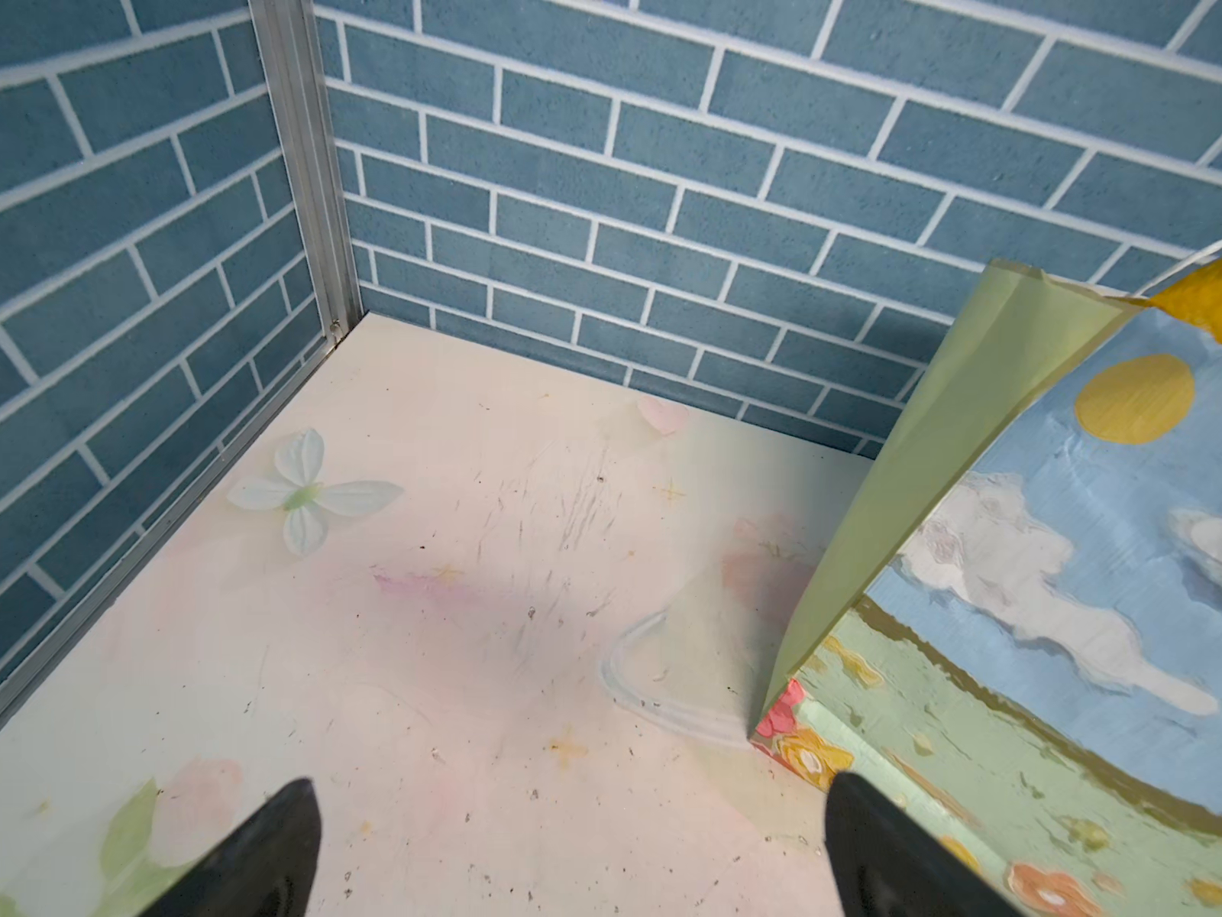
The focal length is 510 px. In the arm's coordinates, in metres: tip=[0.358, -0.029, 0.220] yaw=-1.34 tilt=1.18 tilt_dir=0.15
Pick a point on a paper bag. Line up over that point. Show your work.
Paper bag: pixel (1126, 555)
Where the gripper would land: (482, 913)
Gap right in the image ≈ 0.200 m
Gap up in the image ≈ 0.078 m
Image right, in the arm's axes = (cos(yaw), sin(yaw)) = (cos(-1.34), sin(-1.34)) = (0.229, -0.973)
Image up, in the arm's axes = (-sin(yaw), cos(yaw)) = (0.973, 0.229)
Move = gap right × image right + gap up × image up = 0.200 × (0.229, -0.973) + 0.078 × (0.973, 0.229) = (0.122, -0.177) m
New position = tip + move = (0.358, -0.029) + (0.122, -0.177) = (0.480, -0.206) m
Length of the move = √(0.122² + (-0.177)²) = 0.215 m
Already lined up (within 0.02 m)? 0.215 ≥ 0.02, so no
